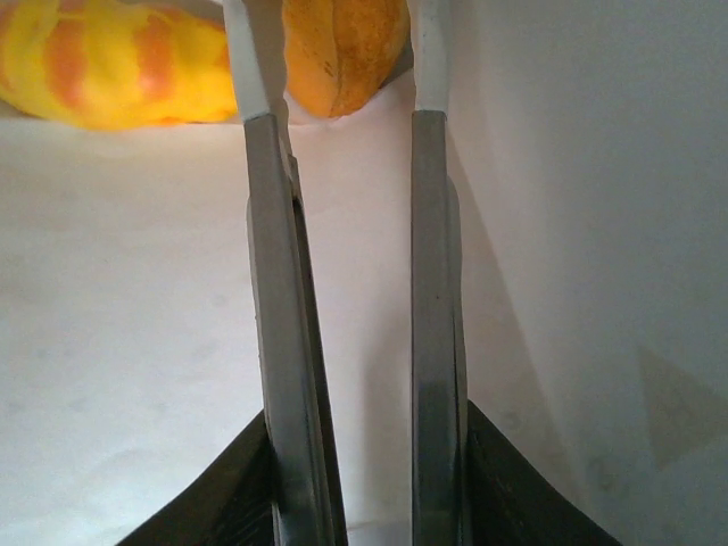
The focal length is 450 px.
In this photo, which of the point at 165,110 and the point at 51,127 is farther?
the point at 51,127

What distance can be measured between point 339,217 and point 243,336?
0.237 ft

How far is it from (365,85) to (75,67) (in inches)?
4.58

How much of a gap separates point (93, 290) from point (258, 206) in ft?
0.539

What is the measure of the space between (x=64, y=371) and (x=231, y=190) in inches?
4.54

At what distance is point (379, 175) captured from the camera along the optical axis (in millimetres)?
213

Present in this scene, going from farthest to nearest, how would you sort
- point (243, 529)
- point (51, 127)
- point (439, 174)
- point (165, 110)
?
point (51, 127) > point (165, 110) > point (439, 174) > point (243, 529)

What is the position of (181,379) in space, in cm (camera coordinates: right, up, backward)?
(-8.6, -5.1, -21.0)

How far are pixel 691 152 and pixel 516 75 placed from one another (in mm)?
95

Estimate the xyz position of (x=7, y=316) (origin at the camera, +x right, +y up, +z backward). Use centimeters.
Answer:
(-16.7, -2.2, -20.6)

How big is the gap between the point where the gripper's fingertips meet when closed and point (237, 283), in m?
0.134

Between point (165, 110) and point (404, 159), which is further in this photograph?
point (404, 159)

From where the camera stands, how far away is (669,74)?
0.222m

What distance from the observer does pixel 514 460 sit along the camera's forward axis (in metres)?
0.067

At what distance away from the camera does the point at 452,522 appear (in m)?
0.072

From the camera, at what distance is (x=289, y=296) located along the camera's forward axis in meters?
0.080

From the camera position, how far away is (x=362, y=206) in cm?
21.3

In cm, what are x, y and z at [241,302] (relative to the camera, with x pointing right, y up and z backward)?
(-5.8, -1.5, -21.2)

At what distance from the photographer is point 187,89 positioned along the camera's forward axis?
0.183 meters

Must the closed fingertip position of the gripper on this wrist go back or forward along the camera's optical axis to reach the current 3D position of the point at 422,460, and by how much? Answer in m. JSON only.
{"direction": "back", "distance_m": 0.021}

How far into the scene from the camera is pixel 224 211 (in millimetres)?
211

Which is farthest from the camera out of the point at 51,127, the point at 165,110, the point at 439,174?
the point at 51,127

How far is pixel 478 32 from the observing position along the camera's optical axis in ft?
0.713

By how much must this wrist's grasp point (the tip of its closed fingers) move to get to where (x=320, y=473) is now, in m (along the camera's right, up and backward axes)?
(-0.009, -0.002, 0.021)

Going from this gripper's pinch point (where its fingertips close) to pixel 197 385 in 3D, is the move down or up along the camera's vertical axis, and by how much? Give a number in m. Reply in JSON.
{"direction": "down", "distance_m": 0.022}

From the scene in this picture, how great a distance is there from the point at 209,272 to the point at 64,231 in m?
0.071
